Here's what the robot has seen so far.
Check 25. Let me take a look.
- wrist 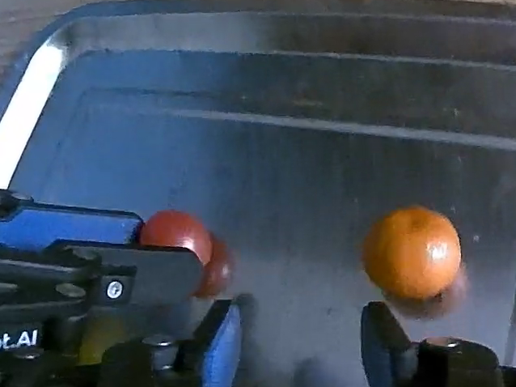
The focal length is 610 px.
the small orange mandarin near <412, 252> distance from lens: 17.3 cm
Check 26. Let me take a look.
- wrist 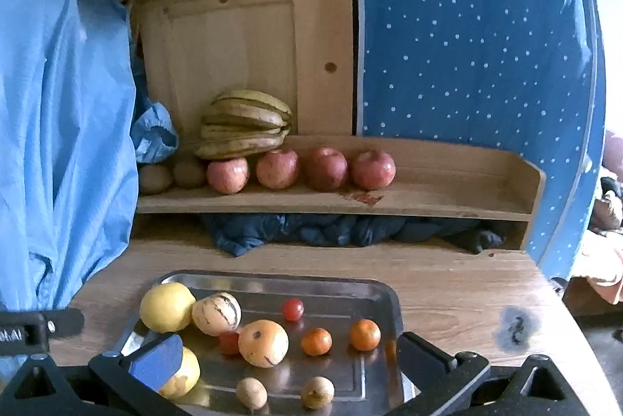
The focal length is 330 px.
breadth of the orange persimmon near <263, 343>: 4.8 cm
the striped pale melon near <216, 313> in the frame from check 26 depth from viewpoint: 32.2 cm
